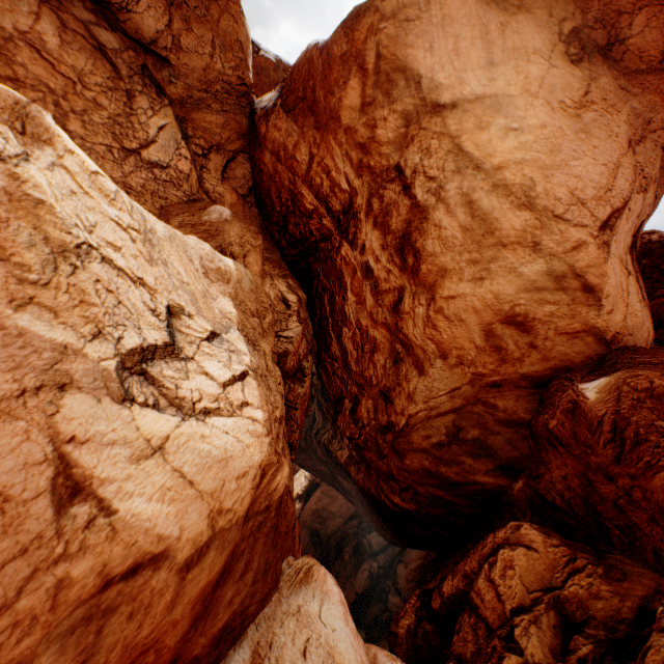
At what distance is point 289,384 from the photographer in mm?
16016

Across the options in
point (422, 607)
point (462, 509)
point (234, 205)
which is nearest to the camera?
point (422, 607)

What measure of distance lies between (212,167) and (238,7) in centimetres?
974

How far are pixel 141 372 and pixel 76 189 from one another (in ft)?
10.2

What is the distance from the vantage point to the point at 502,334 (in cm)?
1177

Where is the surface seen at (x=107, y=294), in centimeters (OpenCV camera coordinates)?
(-339, -57, 502)

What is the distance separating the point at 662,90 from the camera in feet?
42.3

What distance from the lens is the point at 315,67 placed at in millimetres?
13930

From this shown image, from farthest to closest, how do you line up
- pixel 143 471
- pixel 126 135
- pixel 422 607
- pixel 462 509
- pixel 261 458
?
1. pixel 462 509
2. pixel 126 135
3. pixel 422 607
4. pixel 261 458
5. pixel 143 471

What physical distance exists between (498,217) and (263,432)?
9.82 m

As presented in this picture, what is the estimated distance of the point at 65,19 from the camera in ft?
37.1

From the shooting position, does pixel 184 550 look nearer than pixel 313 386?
Yes

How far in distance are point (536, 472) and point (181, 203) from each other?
59.8 feet

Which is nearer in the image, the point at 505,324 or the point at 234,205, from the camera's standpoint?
the point at 505,324

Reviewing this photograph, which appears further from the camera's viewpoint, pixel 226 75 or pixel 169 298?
pixel 226 75

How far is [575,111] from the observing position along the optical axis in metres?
11.3

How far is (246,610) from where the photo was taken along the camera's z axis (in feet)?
19.7

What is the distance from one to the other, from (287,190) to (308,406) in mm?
11688

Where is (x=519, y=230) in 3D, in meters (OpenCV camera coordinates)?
(6.18, -3.34, 10.96)

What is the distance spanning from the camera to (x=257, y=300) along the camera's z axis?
12.4 meters

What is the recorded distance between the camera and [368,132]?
42.0 ft

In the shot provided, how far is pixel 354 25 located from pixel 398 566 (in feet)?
98.4

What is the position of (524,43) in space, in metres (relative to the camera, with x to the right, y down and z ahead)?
(6.31, -9.47, 10.88)
